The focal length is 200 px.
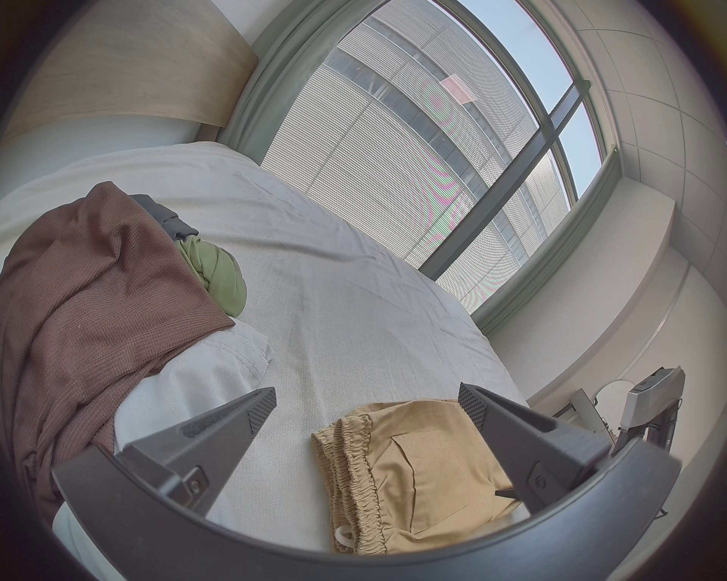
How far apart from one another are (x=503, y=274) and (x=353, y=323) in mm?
1789

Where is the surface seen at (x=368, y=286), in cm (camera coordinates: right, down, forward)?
(1.3, -1.4, 55.1)

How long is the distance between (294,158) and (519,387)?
2501mm

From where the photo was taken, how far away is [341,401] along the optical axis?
0.235m

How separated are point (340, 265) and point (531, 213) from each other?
175.0cm

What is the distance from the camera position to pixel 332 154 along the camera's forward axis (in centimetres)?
94.4

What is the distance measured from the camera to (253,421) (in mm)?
68

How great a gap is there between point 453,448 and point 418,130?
140.6 centimetres

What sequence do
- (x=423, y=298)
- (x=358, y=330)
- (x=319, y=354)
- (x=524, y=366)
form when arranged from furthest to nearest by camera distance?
(x=524, y=366) → (x=423, y=298) → (x=358, y=330) → (x=319, y=354)

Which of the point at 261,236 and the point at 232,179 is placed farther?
the point at 232,179

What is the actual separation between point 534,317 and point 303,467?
220.4 centimetres

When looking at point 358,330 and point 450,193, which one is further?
point 450,193

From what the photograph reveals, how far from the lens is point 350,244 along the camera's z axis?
2.416 ft

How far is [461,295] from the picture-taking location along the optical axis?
5.374 feet

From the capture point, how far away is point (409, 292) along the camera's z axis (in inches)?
30.40

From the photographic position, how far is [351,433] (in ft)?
0.509

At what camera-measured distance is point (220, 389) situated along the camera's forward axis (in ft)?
0.410

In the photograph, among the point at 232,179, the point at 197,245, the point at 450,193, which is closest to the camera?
the point at 197,245

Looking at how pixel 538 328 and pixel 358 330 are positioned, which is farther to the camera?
pixel 538 328

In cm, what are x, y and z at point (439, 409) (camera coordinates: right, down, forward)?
(12.6, 19.5, 28.2)

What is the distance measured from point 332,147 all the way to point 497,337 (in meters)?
2.162

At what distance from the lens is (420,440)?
0.216 m

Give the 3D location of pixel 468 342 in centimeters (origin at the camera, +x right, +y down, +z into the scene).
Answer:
(47.9, 23.2, 81.1)
